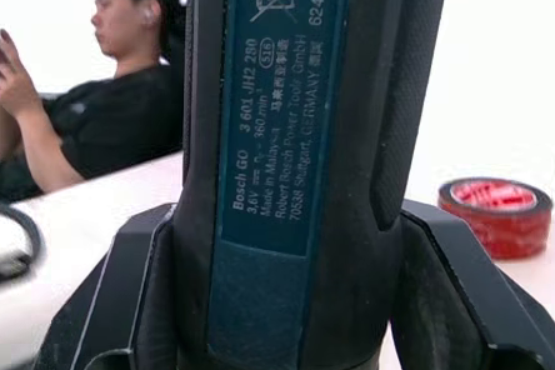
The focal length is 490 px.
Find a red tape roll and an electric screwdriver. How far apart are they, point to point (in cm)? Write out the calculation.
Red tape roll: at (508, 213), depth ≈ 48.3 cm
Electric screwdriver: at (313, 23), depth ≈ 5.9 cm
Offset across the image ≈ 26.7 cm
Depth offset = 48.3 - 5.9 = 42.4 cm
Total distance = √(offset across the image² + depth offset²) = √(26.7² + 42.4²) = 50.1 cm
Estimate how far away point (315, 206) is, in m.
0.07
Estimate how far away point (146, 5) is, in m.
1.00
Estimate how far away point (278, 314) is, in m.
0.07
